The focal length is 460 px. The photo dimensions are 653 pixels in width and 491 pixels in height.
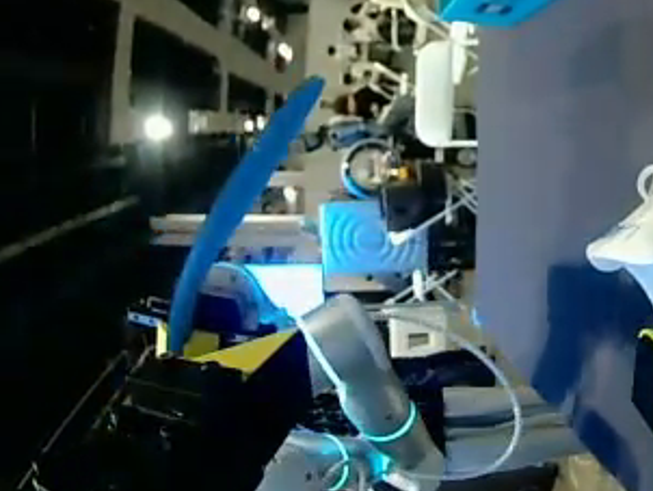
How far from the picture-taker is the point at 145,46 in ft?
20.42

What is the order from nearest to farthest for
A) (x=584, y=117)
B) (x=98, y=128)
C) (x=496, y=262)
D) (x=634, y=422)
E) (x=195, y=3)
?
(x=634, y=422)
(x=584, y=117)
(x=496, y=262)
(x=98, y=128)
(x=195, y=3)

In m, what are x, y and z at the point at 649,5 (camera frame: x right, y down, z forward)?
(0.307, -0.236, 0.317)

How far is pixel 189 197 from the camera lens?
7.43m

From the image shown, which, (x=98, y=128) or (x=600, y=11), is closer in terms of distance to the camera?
(x=600, y=11)

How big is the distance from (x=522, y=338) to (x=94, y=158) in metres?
6.42

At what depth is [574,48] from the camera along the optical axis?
0.49 metres

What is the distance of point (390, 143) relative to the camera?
11.410ft

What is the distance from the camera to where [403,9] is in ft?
8.48

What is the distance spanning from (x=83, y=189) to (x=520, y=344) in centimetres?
634.4

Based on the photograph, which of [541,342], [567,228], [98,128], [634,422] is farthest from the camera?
[98,128]

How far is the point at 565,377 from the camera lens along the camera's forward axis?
1.935 ft

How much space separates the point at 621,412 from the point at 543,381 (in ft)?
0.80

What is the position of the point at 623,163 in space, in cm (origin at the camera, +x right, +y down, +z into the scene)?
(31.8, -8.4, 40.9)

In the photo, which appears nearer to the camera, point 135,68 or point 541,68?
point 541,68

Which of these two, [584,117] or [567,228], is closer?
[584,117]

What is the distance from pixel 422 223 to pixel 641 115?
2572 mm

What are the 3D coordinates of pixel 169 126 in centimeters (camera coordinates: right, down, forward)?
(-266.8, -178.4, 703.0)

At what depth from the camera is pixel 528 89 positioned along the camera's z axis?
655 mm

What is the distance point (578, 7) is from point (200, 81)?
7.61 meters

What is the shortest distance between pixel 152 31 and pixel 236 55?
65.47 inches

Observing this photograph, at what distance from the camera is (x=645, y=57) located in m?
0.34

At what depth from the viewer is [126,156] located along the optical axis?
252.47 inches
